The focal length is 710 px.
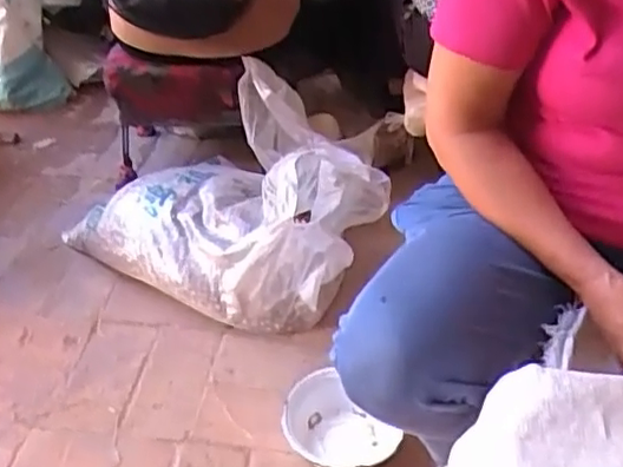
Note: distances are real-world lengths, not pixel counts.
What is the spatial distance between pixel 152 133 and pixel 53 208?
0.986ft

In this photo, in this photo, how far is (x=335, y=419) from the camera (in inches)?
42.14

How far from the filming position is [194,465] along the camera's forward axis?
1003 millimetres

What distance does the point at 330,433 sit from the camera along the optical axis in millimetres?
1069

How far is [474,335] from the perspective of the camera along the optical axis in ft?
2.079

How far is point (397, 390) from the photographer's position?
63.9cm

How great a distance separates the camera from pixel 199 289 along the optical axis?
3.964 feet

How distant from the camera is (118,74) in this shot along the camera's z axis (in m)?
1.484

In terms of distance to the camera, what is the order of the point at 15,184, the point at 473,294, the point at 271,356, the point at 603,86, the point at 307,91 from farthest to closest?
the point at 307,91, the point at 15,184, the point at 271,356, the point at 603,86, the point at 473,294

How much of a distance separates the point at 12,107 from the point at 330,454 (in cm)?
118.5

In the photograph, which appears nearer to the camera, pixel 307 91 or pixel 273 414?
pixel 273 414

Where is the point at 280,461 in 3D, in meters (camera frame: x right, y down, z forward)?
(-0.045, 0.327, 1.023)

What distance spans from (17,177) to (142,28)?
549 mm

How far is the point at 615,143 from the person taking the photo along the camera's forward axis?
70.9 cm

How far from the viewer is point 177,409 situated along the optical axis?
1.105m

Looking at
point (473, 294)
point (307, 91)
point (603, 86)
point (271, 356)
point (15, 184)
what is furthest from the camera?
point (307, 91)

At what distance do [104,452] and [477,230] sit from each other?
657mm

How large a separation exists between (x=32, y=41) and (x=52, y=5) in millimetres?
161

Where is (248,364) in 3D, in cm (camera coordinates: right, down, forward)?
(-10.4, 21.7, 117.5)

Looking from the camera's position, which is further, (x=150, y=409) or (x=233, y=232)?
(x=233, y=232)

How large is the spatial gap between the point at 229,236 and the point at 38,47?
2.886 feet

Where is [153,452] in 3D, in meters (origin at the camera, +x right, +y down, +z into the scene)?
(-0.229, 0.318, 1.033)
